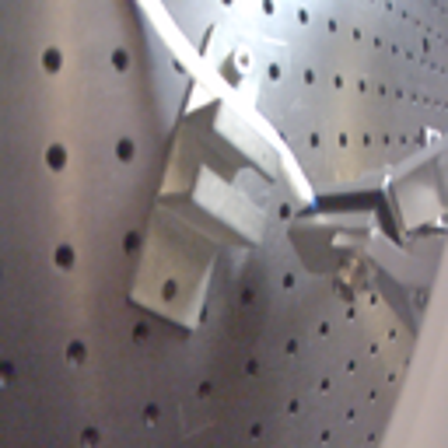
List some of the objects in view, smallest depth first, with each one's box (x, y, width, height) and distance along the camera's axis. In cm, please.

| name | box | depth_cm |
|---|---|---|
| metal bracket | [130, 28, 150, 301] | 10.9 |
| silver metal screw | [231, 46, 25, 34] | 14.4 |

